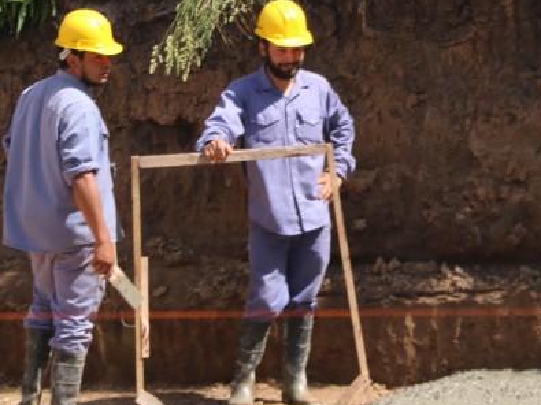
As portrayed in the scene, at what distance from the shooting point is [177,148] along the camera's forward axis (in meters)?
16.7

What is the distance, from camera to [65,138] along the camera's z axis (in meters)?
13.5

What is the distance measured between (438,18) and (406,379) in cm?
193

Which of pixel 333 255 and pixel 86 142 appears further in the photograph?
pixel 333 255

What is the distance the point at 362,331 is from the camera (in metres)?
15.8

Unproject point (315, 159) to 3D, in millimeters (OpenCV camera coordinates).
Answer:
(221, -211, 14624)

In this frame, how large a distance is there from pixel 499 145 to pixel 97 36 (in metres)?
2.73

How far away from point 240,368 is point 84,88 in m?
1.73

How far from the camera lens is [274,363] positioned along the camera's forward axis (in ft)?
52.8

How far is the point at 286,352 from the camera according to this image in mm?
14935

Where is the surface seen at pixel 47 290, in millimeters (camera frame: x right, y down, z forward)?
(-1064, 421, 14250)

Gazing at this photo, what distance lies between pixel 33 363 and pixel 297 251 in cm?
142

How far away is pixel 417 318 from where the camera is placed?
15664mm

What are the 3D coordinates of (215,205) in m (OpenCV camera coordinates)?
(-0.30, 0.02, 16.56)

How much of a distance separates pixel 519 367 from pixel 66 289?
106 inches

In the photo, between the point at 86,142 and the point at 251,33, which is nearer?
the point at 86,142

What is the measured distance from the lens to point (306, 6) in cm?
1620

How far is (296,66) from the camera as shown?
14596 mm

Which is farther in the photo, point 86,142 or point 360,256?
point 360,256

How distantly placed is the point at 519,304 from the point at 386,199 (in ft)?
3.64

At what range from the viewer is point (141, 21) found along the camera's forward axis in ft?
55.0
